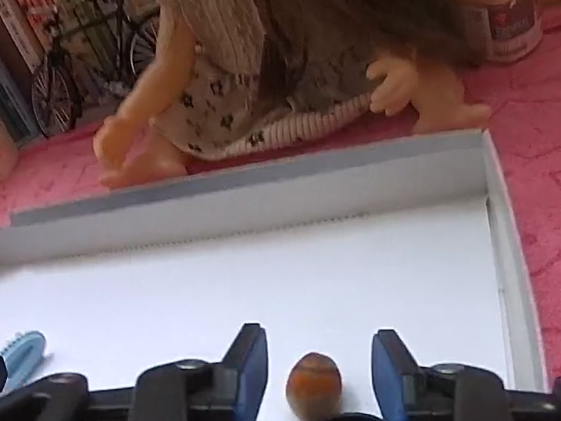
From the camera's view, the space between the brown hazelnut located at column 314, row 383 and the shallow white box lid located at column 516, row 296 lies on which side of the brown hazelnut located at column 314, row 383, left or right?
Right
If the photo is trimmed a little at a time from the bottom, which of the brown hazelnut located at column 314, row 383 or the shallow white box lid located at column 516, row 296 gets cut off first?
The brown hazelnut
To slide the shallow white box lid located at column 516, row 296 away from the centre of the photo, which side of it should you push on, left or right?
Left
